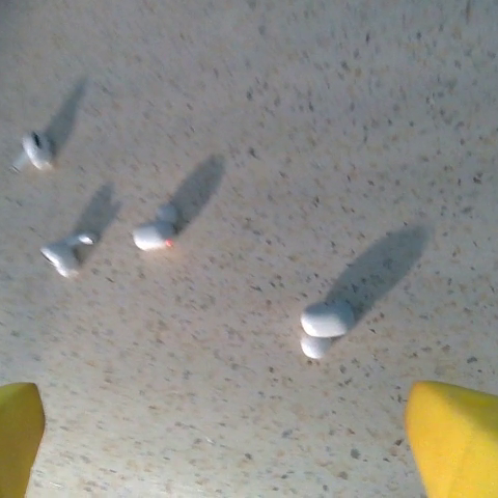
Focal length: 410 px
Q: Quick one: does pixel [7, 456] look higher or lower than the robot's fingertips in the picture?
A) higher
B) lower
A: B
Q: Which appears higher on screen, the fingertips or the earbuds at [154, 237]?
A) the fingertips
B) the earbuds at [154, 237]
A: B
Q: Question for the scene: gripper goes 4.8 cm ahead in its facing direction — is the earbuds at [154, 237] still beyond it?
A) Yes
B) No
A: A
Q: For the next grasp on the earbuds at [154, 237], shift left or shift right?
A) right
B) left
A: B
